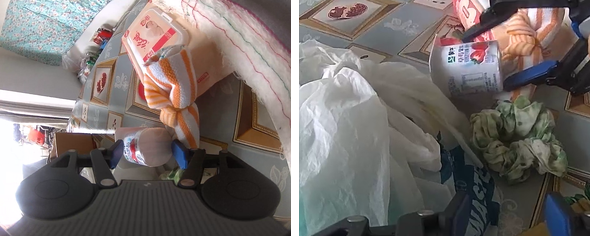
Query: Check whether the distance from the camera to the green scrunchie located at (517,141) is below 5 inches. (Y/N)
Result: N
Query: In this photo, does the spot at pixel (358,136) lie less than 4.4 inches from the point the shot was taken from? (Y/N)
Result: N
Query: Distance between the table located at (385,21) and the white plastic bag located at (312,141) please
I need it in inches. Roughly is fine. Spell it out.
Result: fourteen inches
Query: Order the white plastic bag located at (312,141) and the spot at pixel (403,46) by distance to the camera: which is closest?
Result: the white plastic bag located at (312,141)
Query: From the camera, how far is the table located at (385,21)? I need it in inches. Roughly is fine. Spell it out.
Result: eighteen inches
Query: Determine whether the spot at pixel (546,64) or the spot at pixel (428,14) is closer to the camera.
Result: the spot at pixel (546,64)
